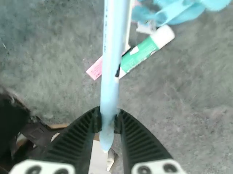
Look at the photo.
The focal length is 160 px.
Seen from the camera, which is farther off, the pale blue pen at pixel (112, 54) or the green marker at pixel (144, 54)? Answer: the green marker
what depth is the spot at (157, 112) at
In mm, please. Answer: about 237 mm
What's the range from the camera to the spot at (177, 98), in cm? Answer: about 22.9 cm
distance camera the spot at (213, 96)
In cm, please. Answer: about 22.8 cm
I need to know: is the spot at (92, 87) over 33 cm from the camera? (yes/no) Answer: no
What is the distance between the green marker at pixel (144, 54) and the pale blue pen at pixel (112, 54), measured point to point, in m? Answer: about 0.094 m
